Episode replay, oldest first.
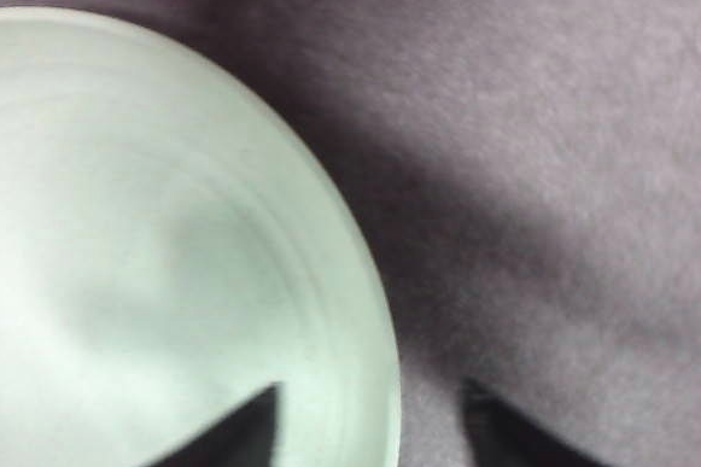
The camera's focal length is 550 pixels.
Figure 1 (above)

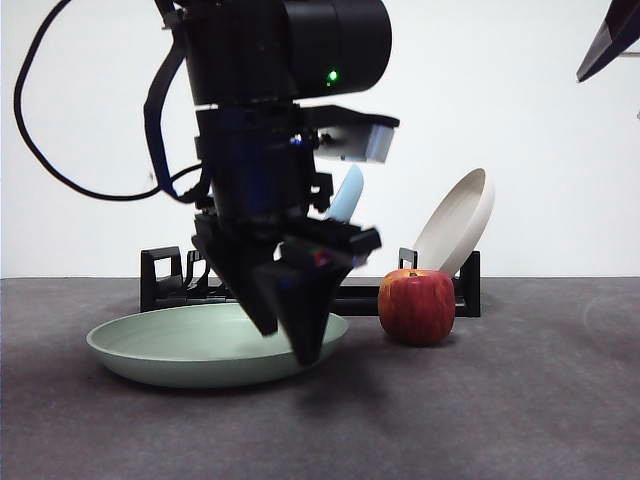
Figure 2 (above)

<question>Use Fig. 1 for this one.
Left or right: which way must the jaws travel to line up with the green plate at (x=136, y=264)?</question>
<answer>That's left.</answer>
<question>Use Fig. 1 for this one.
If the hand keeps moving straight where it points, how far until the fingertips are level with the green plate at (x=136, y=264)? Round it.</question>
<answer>About 5 centimeters along the axis.</answer>
